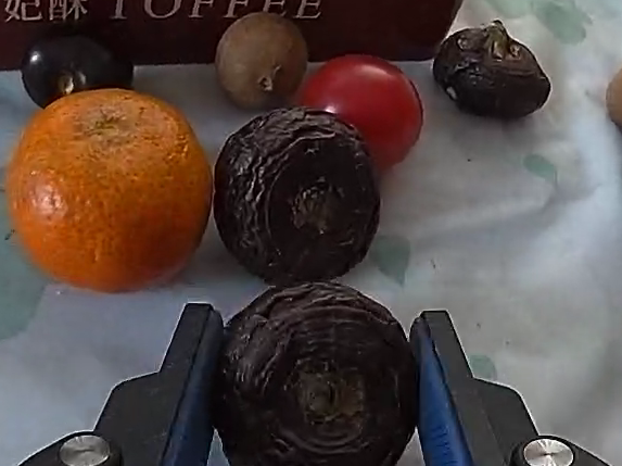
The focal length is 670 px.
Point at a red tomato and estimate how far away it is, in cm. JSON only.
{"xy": [362, 90], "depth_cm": 15.7}
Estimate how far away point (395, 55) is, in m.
0.21
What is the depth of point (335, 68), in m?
0.16
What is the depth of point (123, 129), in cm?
12.2
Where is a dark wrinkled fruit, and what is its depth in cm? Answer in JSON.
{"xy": [319, 375], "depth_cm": 10.3}
